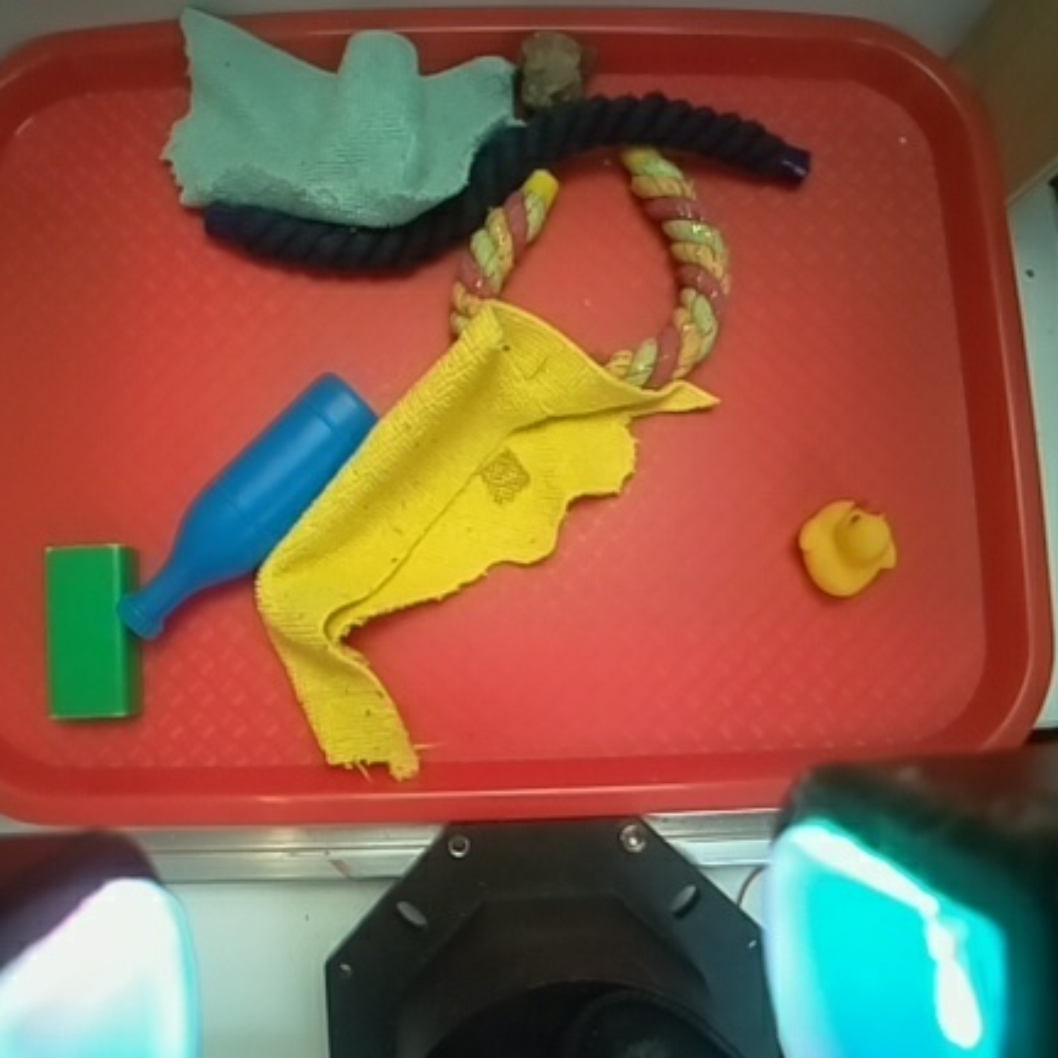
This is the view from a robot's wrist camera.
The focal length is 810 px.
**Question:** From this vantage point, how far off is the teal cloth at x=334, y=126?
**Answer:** 281 millimeters

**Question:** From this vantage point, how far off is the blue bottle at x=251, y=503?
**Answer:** 267 millimeters

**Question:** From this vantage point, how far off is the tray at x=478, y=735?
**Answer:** 285 millimeters

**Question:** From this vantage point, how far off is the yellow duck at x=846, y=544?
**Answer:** 281 millimeters

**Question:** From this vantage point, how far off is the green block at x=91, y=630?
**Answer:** 271 millimeters

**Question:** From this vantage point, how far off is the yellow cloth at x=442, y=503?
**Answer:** 283 millimeters

